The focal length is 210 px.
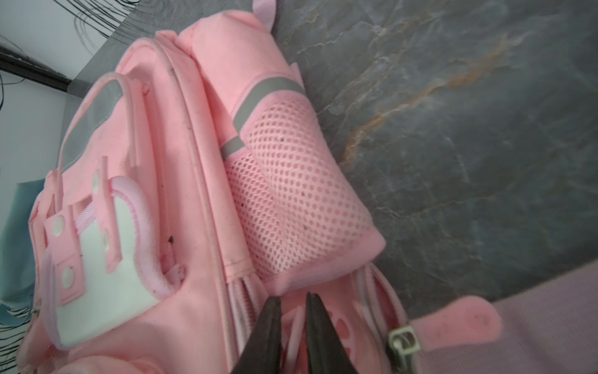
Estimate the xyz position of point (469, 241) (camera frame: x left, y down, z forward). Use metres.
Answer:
(-0.078, 0.023, 0.092)

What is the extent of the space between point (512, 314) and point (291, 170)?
0.101m

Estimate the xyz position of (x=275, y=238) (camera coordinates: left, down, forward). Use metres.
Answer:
(0.008, 0.023, 0.096)

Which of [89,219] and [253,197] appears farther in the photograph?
[89,219]

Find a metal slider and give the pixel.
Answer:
[401,340]

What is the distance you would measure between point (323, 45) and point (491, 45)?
90 millimetres

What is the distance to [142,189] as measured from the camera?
0.357 ft

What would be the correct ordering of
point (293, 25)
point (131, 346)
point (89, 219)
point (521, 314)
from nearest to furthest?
point (521, 314) → point (131, 346) → point (89, 219) → point (293, 25)

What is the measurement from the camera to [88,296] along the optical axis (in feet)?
0.399

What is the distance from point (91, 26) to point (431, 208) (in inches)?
27.33

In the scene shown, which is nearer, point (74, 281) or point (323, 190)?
point (323, 190)

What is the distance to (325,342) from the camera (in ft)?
0.209

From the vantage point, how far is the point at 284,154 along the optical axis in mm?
92

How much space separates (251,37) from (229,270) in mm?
117

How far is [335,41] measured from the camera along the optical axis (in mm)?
139

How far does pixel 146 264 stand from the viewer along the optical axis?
96 millimetres

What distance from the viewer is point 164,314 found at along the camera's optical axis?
10.0 centimetres

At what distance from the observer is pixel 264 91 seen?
0.332ft

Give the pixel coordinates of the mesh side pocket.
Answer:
(301, 200)
